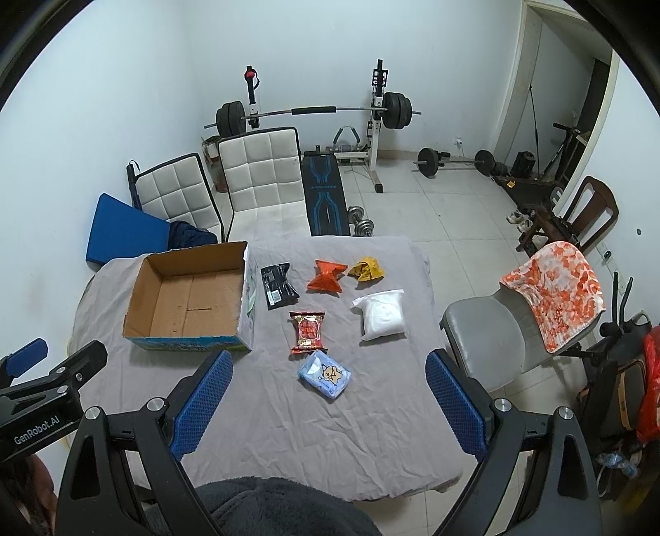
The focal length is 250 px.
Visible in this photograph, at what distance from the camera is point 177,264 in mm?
641

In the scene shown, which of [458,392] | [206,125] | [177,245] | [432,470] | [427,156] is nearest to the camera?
[458,392]

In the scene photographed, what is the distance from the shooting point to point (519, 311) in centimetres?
86.1

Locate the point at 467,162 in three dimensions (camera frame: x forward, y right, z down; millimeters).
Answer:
(2319, 1580, -1325)

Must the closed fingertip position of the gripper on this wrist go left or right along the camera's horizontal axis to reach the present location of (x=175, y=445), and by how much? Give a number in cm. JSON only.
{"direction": "left", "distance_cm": 5.3}

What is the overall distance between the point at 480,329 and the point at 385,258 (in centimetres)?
54.8

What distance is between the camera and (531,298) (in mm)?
788

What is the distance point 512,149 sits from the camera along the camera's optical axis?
2108 mm

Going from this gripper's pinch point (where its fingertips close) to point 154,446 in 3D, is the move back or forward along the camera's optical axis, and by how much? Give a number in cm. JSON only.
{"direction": "back", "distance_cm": 7.6}

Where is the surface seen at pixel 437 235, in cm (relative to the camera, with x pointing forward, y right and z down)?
(174.2, 82.3, -33.0)

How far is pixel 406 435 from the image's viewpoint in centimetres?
44.4

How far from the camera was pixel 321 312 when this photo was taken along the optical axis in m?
0.600

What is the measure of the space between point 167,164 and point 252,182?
45.5 cm

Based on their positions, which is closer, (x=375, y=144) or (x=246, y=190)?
(x=246, y=190)

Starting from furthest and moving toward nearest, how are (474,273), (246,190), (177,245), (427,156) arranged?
(427,156)
(474,273)
(246,190)
(177,245)

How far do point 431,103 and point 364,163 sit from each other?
929mm

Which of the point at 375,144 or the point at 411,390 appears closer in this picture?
the point at 411,390

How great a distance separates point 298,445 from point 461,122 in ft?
9.393

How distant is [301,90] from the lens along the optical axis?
1.668m

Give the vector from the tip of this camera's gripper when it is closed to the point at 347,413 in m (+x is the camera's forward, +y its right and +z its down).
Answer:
(0.351, 0.043, 0.243)

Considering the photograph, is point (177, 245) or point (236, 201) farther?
point (236, 201)

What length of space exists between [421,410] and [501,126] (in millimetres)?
2937

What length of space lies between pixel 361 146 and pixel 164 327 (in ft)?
7.332

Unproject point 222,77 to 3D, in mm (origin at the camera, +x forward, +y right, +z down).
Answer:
(1438, -837, -1634)

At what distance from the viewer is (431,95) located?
5.710ft

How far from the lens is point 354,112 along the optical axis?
74.16 inches

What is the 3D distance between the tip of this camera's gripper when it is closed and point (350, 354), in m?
0.449
